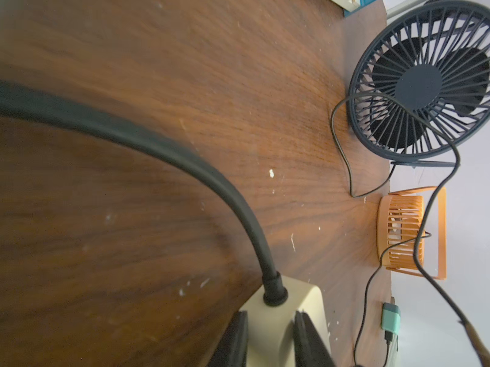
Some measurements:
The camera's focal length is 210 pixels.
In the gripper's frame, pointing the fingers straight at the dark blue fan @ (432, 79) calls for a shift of 160 millimeters to the right and 94 millimeters up.
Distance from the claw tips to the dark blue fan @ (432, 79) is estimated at 249 millimeters.
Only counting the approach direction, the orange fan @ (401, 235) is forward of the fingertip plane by 222 millimeters.
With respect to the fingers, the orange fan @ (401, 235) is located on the right.
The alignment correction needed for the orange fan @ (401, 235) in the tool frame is 224 millimeters to the right and 123 millimeters down.
